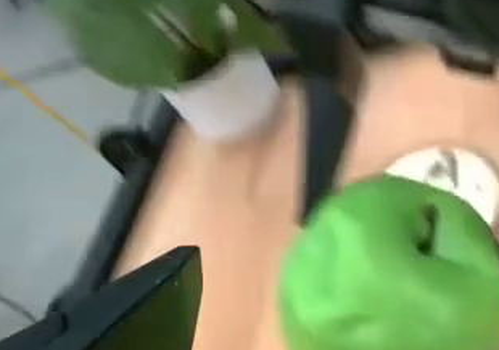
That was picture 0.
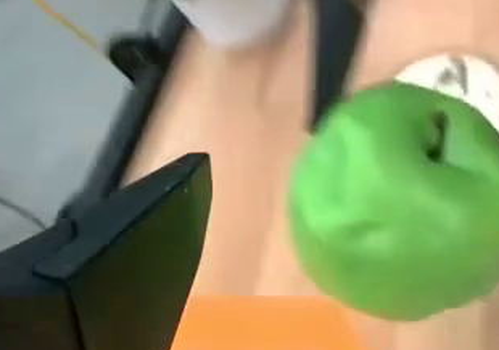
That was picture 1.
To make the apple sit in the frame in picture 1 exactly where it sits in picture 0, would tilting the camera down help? No.
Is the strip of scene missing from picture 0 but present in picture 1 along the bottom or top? Bottom.
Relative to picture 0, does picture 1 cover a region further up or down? Down.
